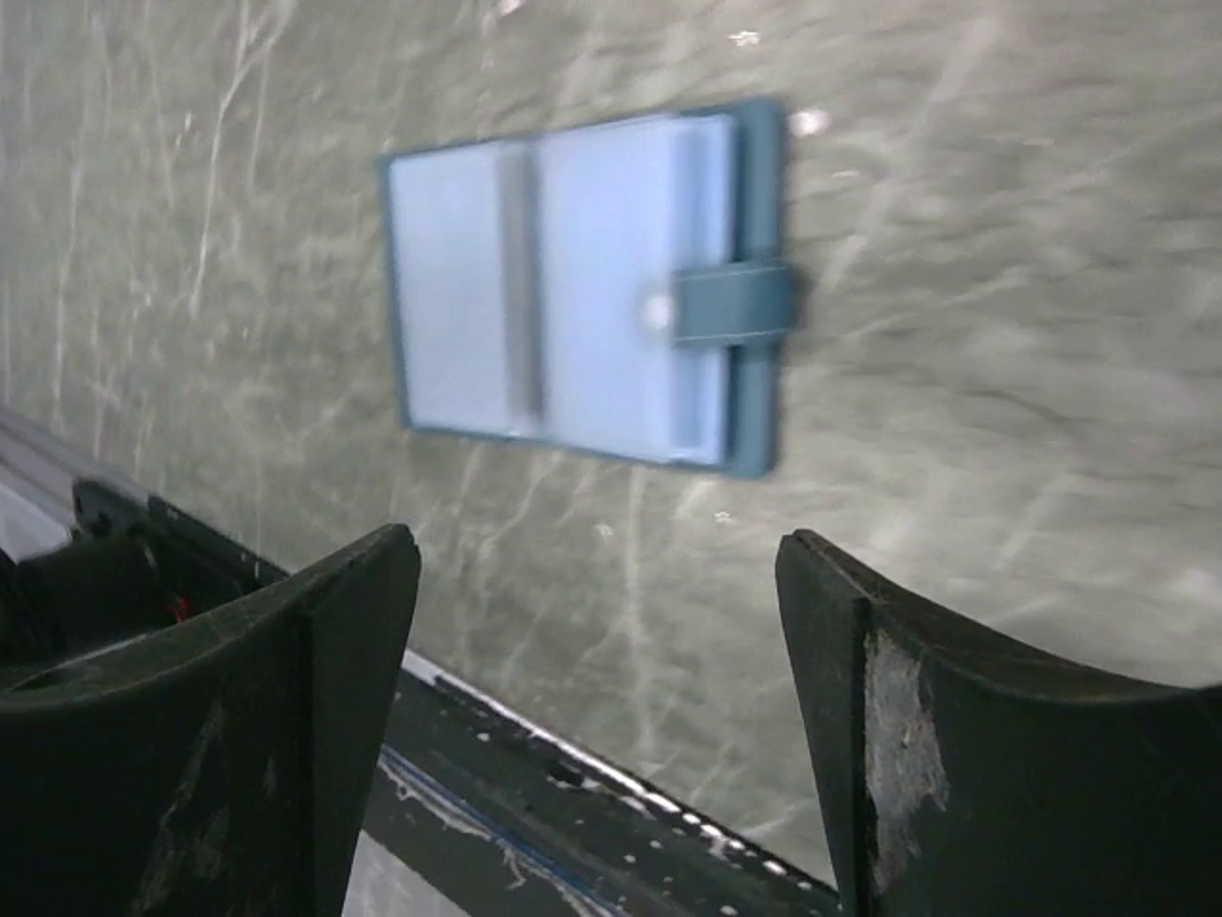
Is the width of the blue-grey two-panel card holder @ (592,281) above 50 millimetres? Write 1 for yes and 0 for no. 1
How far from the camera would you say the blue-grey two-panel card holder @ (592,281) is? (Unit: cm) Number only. 22.5
